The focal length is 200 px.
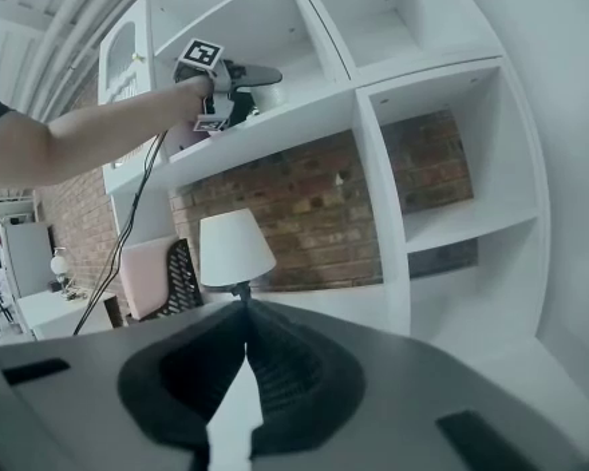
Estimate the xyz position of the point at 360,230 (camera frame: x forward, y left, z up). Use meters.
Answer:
(0.616, -0.199, 0.011)

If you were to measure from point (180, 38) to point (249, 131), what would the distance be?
0.34m

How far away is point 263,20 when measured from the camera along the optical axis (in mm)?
335

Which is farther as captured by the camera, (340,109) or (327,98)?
(340,109)

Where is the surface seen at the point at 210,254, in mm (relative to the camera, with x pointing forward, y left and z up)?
(473, 204, -53)

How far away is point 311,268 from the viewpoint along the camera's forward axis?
26.60 inches

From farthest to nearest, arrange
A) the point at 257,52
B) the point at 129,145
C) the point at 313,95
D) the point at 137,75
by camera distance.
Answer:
the point at 257,52 → the point at 137,75 → the point at 313,95 → the point at 129,145

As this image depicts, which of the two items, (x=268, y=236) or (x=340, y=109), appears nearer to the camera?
(x=340, y=109)

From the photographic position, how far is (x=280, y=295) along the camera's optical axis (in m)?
0.64

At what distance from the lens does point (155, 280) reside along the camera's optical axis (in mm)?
516

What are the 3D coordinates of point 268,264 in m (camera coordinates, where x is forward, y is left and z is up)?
(0.508, 0.064, -0.073)

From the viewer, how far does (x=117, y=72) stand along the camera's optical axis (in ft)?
1.12

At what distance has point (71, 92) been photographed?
0.81 m

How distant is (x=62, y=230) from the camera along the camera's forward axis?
1183mm

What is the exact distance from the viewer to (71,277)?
4.036ft

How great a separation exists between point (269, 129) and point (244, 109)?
6.8cm

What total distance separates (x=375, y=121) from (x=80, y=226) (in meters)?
1.94

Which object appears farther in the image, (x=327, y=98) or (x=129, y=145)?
(x=327, y=98)

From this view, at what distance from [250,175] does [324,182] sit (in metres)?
0.24

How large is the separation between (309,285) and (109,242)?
4.045 ft

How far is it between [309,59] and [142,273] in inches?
31.10

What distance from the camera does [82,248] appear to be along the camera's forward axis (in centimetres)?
109.0

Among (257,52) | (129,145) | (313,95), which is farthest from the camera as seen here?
(257,52)
